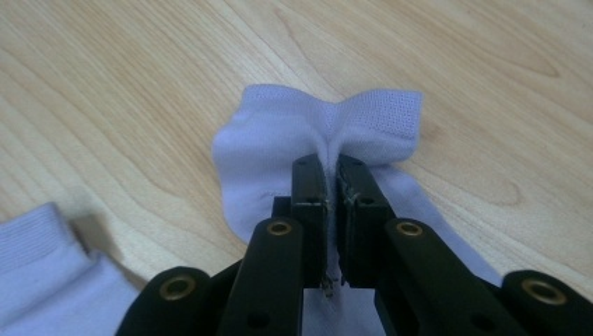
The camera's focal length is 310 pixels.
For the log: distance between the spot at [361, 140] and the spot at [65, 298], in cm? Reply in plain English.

About 12 cm, straight-line.

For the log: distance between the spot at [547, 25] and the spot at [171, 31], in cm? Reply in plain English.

About 19 cm, straight-line.

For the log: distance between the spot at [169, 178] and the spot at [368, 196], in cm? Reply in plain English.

About 9 cm, straight-line.

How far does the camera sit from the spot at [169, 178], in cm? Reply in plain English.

Looks like 13 cm.

